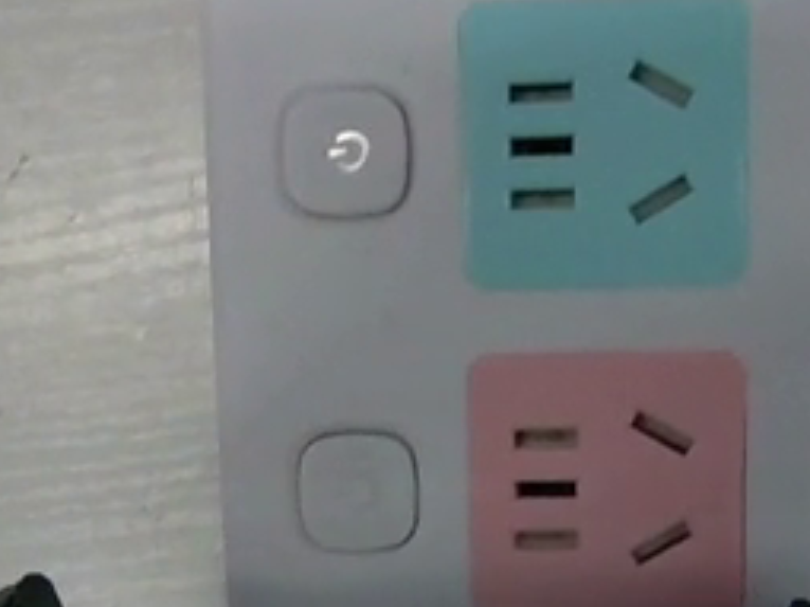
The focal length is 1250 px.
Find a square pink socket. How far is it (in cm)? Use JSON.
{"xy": [611, 452], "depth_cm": 15.4}
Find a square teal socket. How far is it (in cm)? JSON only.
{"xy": [605, 103], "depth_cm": 14.8}
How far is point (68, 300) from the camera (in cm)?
19.0
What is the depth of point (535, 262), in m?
0.15
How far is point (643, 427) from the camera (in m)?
0.15
